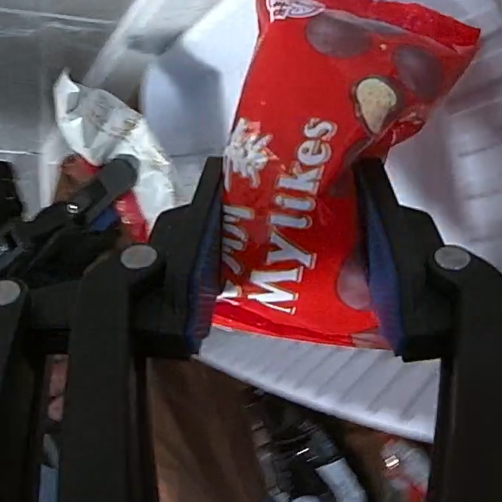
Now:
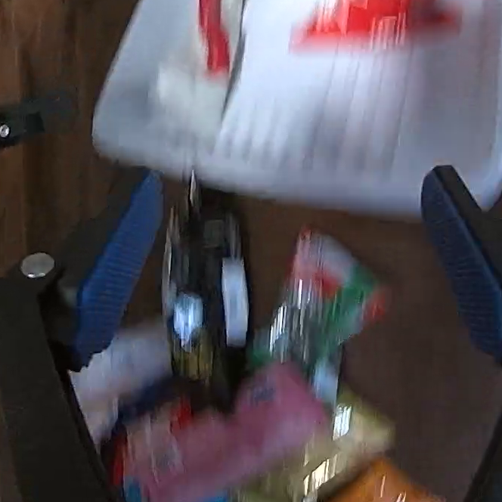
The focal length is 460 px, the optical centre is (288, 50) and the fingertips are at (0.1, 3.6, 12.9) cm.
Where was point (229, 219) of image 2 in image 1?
[310, 423]
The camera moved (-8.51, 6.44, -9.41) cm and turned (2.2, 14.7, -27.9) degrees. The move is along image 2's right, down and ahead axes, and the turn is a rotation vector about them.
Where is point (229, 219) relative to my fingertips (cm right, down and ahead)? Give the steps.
Match in image 1: (310, 423)
Lens distortion: too large to triangulate
Depth by eye ~ 24.1 cm
Right of the camera ~ -3.2 cm
Down from the camera ~ 9.4 cm
Offset = (right, down, depth) - fingertips = (-3.2, 9.4, 24.1) - (0.1, 3.6, 12.9) = (-3.3, 5.8, 11.2) cm
Between the fingers? no
